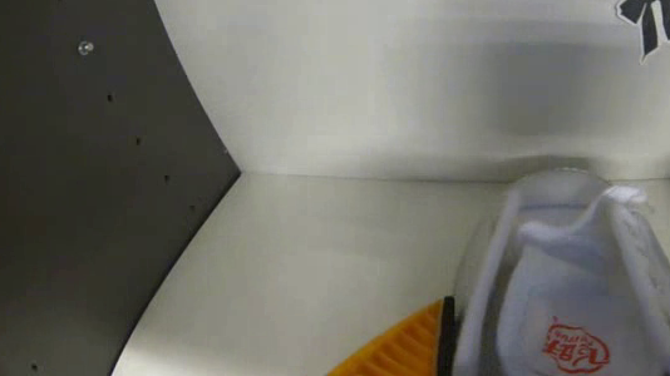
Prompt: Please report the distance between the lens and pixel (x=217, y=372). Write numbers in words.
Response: One hundred sixty-three millimetres.

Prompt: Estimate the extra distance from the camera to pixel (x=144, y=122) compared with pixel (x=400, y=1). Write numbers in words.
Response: Fifty-four millimetres.

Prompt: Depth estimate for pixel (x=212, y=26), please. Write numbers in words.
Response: One hundred eighty-four millimetres.

